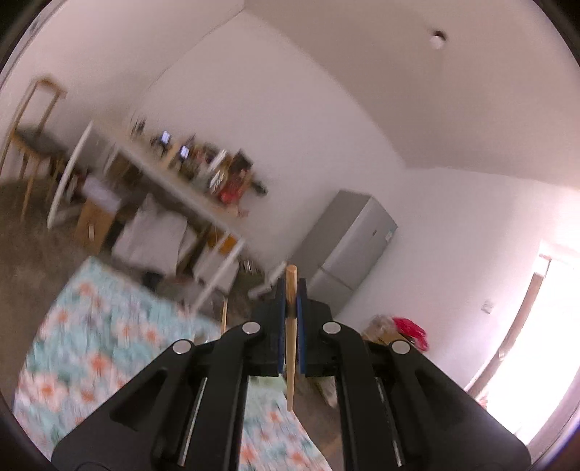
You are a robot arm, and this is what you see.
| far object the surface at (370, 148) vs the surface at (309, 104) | the surface at (370, 148) |
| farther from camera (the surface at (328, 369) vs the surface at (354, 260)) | the surface at (354, 260) |
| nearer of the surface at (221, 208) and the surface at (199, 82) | the surface at (221, 208) |
